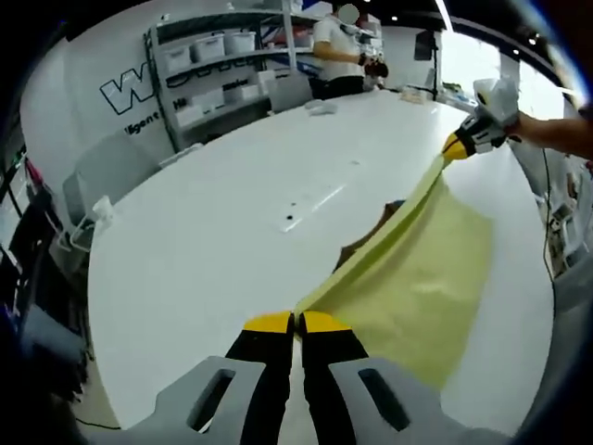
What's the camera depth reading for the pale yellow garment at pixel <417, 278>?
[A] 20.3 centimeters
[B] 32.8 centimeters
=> A
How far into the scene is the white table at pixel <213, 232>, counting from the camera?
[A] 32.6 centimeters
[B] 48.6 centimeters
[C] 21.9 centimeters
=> A
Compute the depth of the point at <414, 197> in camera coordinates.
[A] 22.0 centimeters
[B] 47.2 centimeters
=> A
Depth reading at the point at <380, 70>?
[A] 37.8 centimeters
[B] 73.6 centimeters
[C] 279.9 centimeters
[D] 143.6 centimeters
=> D
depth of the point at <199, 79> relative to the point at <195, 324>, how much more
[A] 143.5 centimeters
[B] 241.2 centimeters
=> A
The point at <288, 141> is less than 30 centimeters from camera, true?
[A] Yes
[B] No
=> B
